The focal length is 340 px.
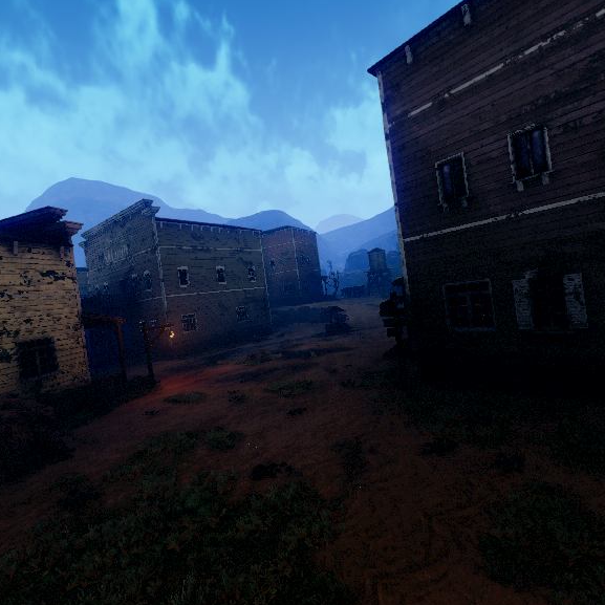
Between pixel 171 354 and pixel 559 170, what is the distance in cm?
2602

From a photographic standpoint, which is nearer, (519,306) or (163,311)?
(519,306)

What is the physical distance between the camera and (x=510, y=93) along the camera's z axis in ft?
29.6

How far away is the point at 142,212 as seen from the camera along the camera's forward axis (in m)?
27.1

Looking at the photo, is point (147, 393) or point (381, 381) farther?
point (147, 393)

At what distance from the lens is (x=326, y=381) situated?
13825mm

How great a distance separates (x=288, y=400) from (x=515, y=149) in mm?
10361

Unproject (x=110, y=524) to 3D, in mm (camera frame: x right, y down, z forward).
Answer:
(-3406, 3938, 5920)

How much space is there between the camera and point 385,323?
11.5m

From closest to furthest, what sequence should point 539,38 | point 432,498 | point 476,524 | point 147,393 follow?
point 476,524
point 432,498
point 539,38
point 147,393

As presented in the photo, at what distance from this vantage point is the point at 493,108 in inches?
368

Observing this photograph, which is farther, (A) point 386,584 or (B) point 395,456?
(B) point 395,456

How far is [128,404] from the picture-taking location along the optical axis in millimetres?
14368

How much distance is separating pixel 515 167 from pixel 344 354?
1211 cm

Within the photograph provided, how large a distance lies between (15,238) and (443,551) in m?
15.7

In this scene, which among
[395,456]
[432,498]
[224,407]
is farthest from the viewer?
[224,407]

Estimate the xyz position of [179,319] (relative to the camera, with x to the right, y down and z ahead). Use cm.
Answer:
(-1012, 138, 2739)

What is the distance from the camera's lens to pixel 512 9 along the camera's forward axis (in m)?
8.79

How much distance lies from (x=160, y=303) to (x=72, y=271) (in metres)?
12.5

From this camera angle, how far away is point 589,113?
7.96 meters

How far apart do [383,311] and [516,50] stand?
26.1 ft

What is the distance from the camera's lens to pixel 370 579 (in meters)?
4.25

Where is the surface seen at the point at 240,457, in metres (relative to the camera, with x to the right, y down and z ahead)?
(-1.50, 3.74, 8.11)
